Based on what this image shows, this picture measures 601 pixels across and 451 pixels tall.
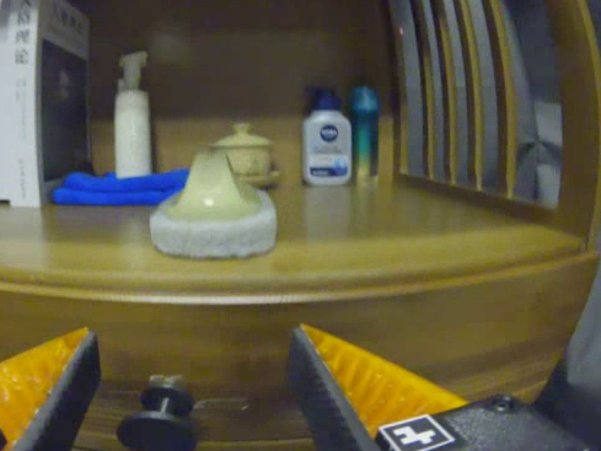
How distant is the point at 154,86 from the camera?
1.516ft

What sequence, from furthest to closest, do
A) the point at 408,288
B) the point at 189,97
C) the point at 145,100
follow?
the point at 189,97 → the point at 145,100 → the point at 408,288

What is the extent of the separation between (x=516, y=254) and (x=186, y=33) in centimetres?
48.0

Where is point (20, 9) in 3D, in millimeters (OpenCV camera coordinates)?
(-268, -248, 262)

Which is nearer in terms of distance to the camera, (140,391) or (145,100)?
(140,391)

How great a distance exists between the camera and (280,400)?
19.0 centimetres

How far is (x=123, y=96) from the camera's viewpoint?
41.9 centimetres

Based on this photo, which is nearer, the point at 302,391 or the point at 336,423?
the point at 336,423

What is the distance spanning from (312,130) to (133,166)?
226mm

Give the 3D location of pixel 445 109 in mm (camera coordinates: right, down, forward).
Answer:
(162, -133, 389)

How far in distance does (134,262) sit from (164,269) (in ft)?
0.07

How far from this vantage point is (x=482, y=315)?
199 mm

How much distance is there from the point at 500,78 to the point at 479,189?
0.12m

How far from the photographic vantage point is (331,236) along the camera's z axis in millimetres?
257

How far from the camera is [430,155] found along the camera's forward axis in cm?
44.3

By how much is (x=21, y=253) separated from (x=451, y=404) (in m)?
0.23

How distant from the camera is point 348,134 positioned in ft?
1.60

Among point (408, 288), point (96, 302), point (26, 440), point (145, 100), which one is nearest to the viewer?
point (26, 440)

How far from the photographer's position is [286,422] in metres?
0.20

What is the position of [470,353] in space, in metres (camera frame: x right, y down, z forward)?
(0.104, 0.087, 0.206)

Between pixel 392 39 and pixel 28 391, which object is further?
pixel 392 39

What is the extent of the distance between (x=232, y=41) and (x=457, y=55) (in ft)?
0.95

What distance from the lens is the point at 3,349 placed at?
15.8 cm
